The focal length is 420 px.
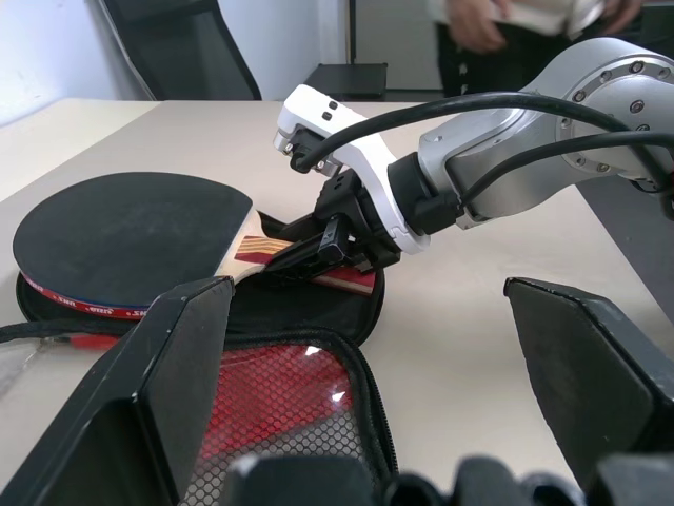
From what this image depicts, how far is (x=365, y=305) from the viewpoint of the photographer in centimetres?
28.6

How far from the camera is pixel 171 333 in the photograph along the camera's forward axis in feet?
0.221

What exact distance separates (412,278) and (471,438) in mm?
130

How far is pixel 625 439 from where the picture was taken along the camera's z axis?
63 mm

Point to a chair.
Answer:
[178,47]

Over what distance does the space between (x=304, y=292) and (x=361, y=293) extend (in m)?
0.041

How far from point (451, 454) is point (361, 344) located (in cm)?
8.3

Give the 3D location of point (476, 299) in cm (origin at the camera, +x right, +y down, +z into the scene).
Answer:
(10.0, 3.2, 29.8)

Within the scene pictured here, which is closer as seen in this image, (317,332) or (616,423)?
(616,423)

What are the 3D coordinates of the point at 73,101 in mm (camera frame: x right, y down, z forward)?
(-491, -287, 763)

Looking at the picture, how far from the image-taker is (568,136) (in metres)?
0.198

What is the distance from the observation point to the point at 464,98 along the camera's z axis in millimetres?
174

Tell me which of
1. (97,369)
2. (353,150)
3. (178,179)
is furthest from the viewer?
(178,179)

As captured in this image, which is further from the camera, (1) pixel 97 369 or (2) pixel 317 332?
(2) pixel 317 332

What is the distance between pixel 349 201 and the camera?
24.9 centimetres

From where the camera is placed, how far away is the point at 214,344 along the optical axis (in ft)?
0.290

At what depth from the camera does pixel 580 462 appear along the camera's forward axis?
0.072 meters

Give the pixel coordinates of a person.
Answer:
(495, 16)

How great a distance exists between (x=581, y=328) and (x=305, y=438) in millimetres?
171
